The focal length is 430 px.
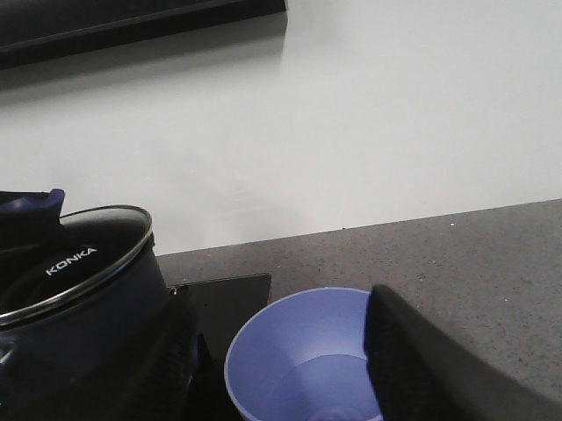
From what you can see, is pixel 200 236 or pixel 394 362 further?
pixel 200 236

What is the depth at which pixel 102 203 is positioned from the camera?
0.651 meters

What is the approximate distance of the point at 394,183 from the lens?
0.617 m

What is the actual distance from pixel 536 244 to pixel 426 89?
0.234m

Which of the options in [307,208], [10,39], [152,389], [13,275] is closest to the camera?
[152,389]

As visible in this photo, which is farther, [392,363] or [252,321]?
[252,321]

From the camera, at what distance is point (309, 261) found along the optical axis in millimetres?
582

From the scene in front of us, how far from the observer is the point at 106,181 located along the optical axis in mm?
635

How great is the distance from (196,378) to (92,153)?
364 millimetres

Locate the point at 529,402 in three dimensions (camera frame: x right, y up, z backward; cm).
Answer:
(3.6, -3.0, -6.4)

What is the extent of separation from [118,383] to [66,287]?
0.283 metres

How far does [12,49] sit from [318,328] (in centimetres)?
46.6

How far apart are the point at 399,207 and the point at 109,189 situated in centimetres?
43.1

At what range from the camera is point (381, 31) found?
0.533 meters

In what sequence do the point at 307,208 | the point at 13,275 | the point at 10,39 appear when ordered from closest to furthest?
the point at 13,275 < the point at 10,39 < the point at 307,208

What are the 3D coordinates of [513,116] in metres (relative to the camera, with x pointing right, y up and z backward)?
(0.299, 0.112, -0.568)

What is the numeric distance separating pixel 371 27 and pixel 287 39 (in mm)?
104

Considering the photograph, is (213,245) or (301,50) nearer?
(301,50)

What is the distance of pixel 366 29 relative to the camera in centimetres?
53.2

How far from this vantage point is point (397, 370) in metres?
0.091

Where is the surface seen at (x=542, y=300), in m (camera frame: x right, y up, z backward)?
(0.257, -0.099, -0.433)

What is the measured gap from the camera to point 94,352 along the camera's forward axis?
32.5 centimetres

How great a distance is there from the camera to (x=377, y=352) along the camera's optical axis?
0.105 meters
